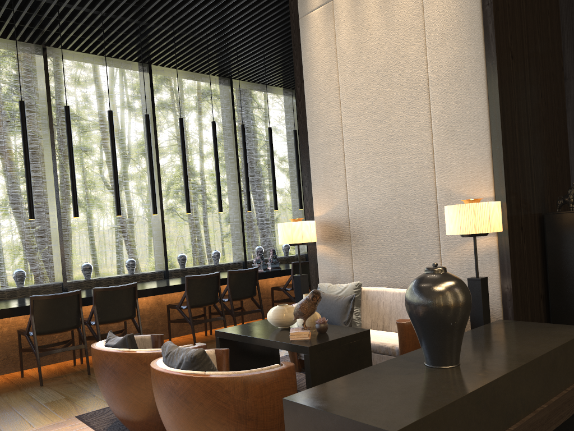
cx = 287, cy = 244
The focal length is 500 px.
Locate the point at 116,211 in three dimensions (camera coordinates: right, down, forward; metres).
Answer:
(-2.04, -0.40, 5.94)

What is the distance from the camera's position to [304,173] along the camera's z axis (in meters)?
5.15

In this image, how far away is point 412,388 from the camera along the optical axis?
2.09m

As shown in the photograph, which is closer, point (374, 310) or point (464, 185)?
point (464, 185)

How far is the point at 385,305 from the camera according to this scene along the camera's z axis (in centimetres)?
412

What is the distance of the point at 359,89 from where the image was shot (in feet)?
14.9

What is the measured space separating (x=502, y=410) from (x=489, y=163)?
2092 mm

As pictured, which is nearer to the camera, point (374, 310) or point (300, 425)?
point (300, 425)

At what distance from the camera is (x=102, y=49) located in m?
6.83

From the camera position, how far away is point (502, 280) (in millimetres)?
3665

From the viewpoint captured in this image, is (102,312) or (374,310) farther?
(102,312)

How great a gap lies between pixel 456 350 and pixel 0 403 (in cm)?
370

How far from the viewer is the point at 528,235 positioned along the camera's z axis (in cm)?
379

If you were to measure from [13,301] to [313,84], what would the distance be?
4044mm

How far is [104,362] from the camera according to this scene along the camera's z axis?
299cm

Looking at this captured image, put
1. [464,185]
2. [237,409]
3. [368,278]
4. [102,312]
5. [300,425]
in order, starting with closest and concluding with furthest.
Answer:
1. [300,425]
2. [237,409]
3. [464,185]
4. [368,278]
5. [102,312]

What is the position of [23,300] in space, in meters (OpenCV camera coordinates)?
(-2.93, 0.62, 5.51)

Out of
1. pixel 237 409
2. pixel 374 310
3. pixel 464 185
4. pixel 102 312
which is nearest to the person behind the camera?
pixel 237 409

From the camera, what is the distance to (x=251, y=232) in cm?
2493

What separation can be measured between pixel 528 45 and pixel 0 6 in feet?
17.9

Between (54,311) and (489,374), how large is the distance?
3.98 metres

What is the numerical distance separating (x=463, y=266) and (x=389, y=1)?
2.32 m

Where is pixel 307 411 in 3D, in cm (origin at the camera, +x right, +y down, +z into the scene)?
(8, 66, 198)
